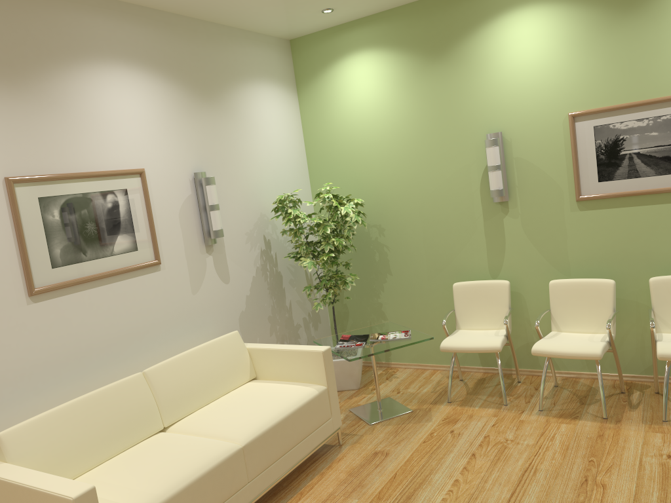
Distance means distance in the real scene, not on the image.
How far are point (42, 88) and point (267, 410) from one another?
7.97ft

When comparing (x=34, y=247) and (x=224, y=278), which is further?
(x=224, y=278)

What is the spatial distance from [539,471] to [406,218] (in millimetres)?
2602

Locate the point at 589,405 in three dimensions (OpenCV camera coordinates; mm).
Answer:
(1889, 1148, 4323)

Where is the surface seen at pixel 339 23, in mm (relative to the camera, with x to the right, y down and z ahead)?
(40, -2132, 5441)

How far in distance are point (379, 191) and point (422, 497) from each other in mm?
2935

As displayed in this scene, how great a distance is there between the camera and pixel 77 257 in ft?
12.1

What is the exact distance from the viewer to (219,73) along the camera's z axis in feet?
16.0

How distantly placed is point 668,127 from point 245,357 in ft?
11.6

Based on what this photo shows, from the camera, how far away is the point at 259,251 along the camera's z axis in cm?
520

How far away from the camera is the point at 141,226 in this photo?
13.5ft

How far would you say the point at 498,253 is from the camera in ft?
16.6

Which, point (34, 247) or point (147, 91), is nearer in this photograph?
point (34, 247)

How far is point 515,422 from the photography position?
4.22m

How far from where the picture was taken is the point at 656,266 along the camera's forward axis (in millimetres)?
4441

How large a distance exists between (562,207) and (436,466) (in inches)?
91.7

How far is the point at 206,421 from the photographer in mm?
3674

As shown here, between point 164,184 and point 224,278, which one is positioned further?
point 224,278

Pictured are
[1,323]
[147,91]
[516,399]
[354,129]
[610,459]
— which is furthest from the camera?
[354,129]

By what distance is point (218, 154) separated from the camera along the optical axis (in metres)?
4.82

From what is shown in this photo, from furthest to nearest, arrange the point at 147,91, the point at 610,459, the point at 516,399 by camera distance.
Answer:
the point at 516,399 → the point at 147,91 → the point at 610,459

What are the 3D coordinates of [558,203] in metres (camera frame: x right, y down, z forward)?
(1.81, -0.39, 4.73)

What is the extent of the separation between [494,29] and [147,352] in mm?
3705
